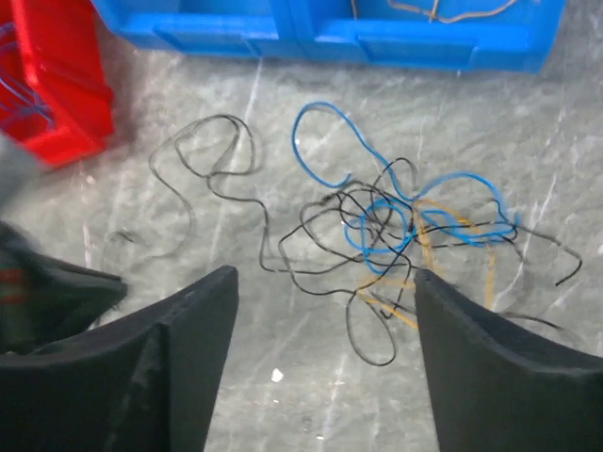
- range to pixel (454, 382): 3.6 in
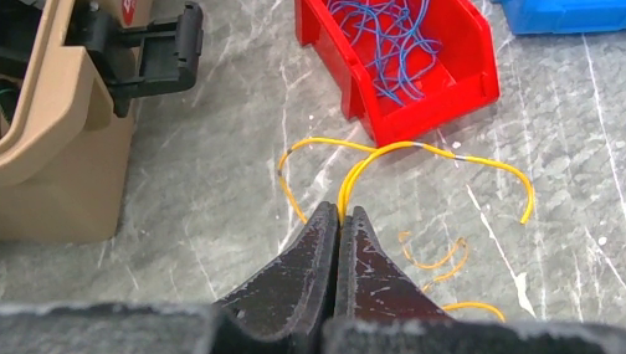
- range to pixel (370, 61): 19.2 in
